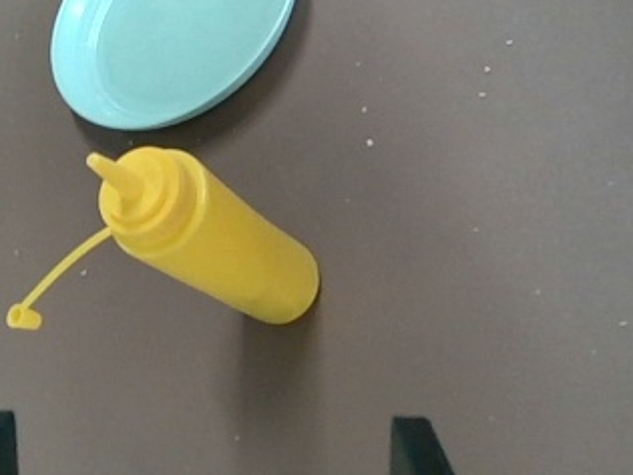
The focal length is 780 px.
The vector from the surface at <248, 425> to the surface at <595, 441> has a length of 171 mm.
The surface at <346, 262> is farther from the camera than the surface at <595, 441> by 74 mm.
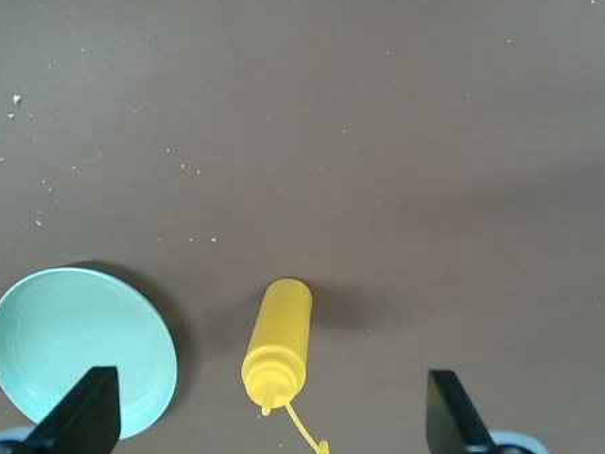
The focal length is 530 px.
The vector from the surface at <190, 241> to the surface at <77, 388> has a length of 386 mm.
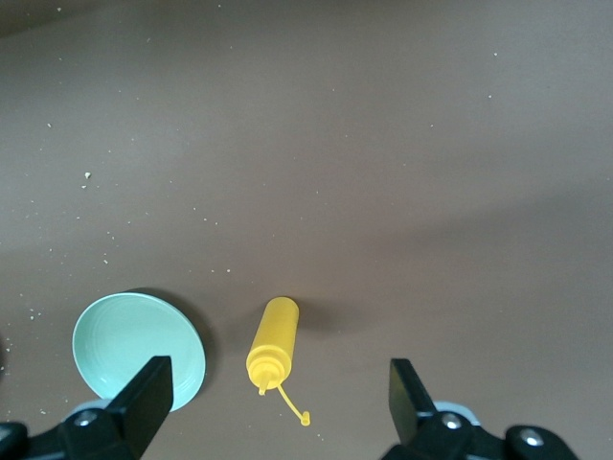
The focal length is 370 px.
The vector from the surface at <403, 365> to the surface at <153, 59> has a length of 469 mm.
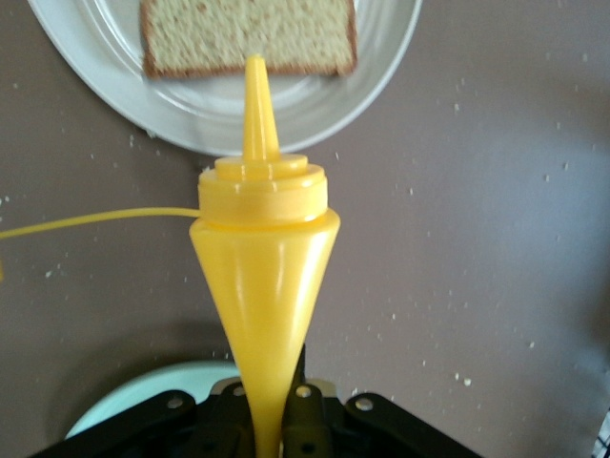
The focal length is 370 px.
The vector from the surface at <510, 192> to the surface at <487, 380> has a length of 205 mm.
